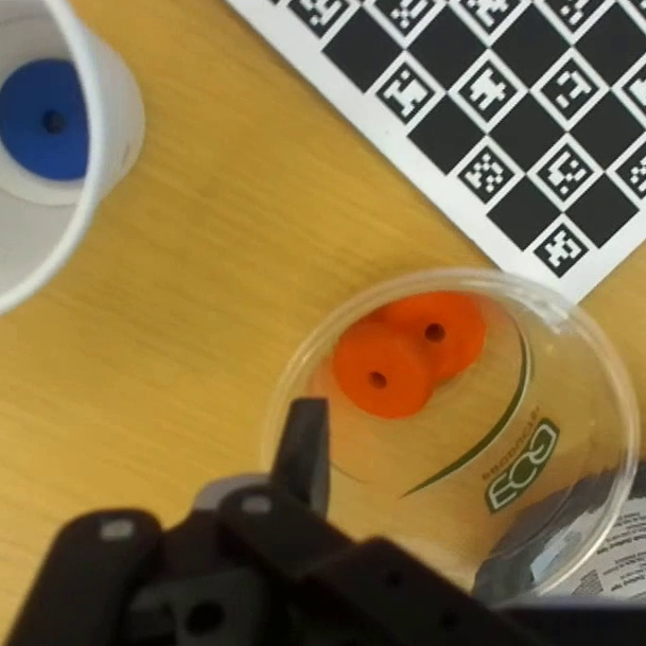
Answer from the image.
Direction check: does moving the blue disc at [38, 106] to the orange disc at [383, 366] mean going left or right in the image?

right

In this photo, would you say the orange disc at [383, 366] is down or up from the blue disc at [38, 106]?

down

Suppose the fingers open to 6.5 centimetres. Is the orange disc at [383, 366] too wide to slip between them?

no

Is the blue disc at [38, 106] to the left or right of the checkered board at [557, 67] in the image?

left

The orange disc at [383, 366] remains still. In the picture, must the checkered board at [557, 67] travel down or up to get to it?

down

